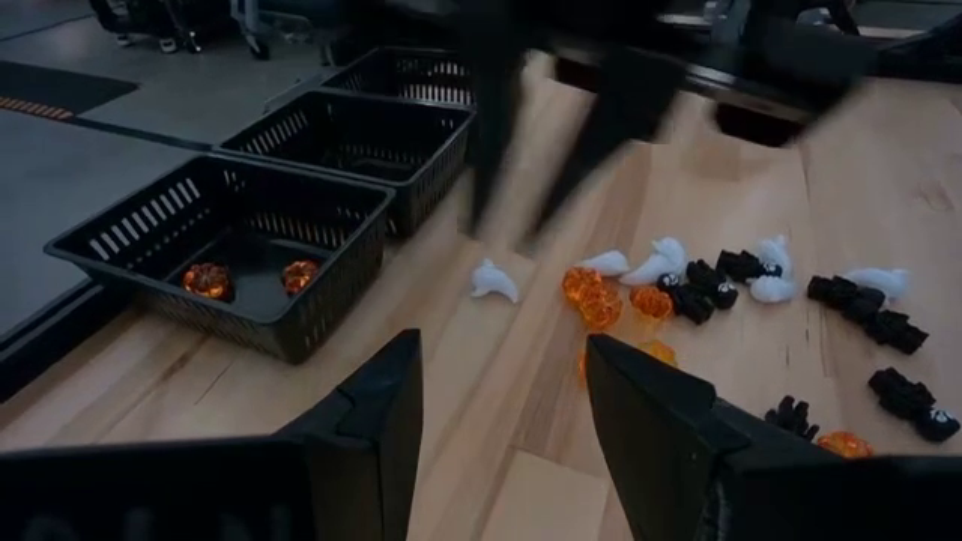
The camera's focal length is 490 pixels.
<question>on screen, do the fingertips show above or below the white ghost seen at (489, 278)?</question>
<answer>The fingertips appear below the white ghost seen at (489, 278) in the photo.</answer>
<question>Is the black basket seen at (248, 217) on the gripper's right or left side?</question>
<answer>To line up with the black basket seen at (248, 217), the gripper must shift left.</answer>
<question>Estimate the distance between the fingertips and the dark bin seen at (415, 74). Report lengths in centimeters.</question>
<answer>Straight-line range from the fingertips to the dark bin seen at (415, 74): 42.8 centimetres.</answer>
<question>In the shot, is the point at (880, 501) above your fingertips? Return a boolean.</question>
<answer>False.</answer>
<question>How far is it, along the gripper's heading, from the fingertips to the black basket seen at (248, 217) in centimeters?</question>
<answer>Looking down the gripper's axis, the fingertips are behind the black basket seen at (248, 217) by 23.3 centimetres.</answer>
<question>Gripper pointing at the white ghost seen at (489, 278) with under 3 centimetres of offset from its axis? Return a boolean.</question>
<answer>False</answer>
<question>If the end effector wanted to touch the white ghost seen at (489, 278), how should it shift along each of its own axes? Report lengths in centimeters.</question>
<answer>Using the gripper's own axes, the move from the fingertips to the white ghost seen at (489, 278) is 0.8 centimetres left, 4.4 centimetres down and 17.2 centimetres forward.</answer>
